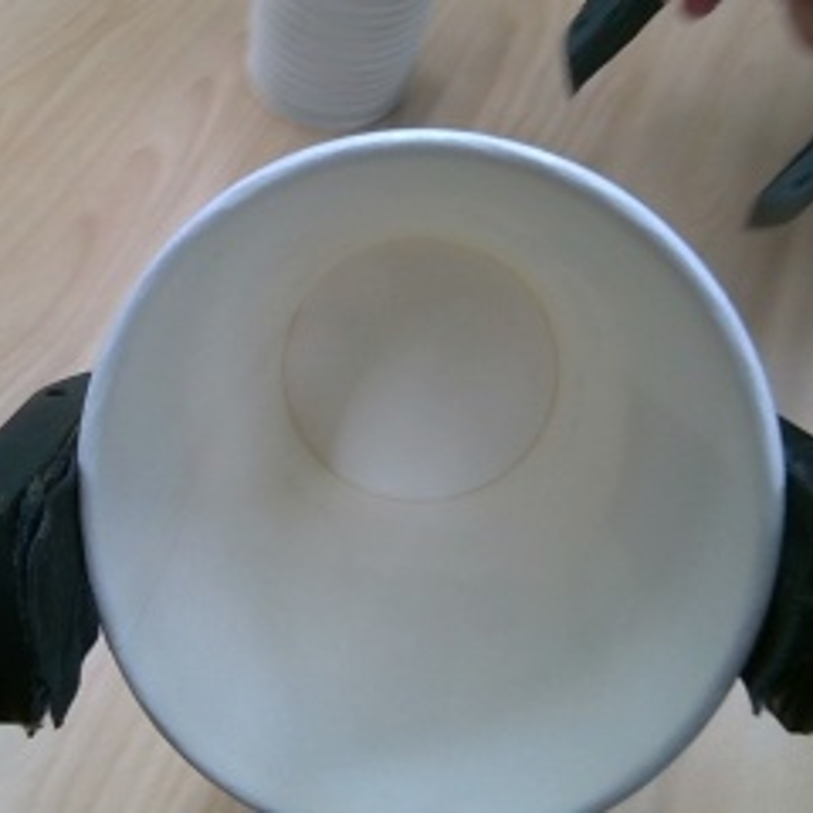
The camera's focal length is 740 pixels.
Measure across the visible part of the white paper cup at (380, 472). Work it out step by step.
Real span ≈ 7.3 cm
Endpoints: (82, 472), (780, 472)
Span in pixels = 780 - 82 = 698 px
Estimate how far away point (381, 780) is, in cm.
8.3
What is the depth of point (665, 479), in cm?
8.9
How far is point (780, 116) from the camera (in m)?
0.37
